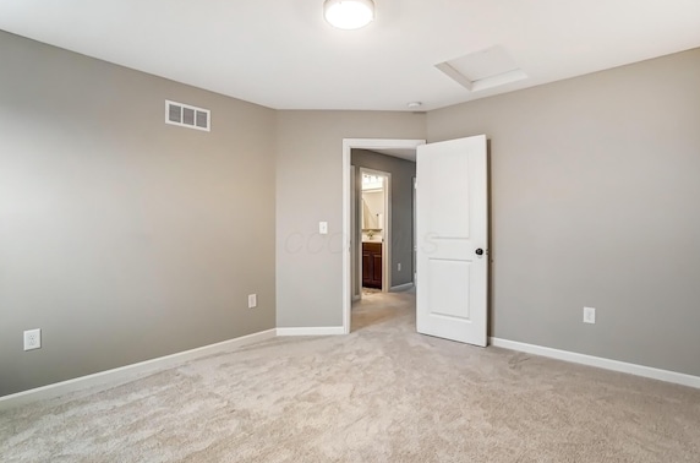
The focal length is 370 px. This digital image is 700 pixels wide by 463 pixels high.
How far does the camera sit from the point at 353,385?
2484mm

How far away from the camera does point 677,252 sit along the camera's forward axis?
243cm

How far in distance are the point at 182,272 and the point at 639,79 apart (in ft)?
12.3

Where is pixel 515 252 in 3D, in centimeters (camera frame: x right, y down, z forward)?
(147, 19, 319)

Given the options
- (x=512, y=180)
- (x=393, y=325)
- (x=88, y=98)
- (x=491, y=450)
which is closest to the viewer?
(x=491, y=450)

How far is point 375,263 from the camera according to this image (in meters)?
6.47

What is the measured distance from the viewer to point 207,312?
3191 mm

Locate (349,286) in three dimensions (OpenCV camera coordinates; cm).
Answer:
(0, 57, 380)

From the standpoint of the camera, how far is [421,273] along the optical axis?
3.67 m

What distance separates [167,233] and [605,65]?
3.55 meters

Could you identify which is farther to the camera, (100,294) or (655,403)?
(100,294)

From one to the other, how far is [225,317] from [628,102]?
12.0 ft

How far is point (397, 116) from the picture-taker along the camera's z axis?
12.3ft

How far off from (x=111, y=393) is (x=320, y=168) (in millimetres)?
2501

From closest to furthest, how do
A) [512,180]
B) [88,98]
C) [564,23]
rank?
[564,23], [88,98], [512,180]

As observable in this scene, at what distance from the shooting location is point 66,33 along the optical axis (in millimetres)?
2312

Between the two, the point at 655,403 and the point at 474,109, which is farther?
the point at 474,109

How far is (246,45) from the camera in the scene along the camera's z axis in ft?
8.00

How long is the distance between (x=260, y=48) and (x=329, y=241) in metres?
1.88

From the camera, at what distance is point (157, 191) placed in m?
2.89

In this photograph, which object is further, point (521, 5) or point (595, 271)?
point (595, 271)

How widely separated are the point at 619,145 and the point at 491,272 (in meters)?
1.40

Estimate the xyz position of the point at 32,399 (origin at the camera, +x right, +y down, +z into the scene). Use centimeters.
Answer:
(-198, 106, 232)
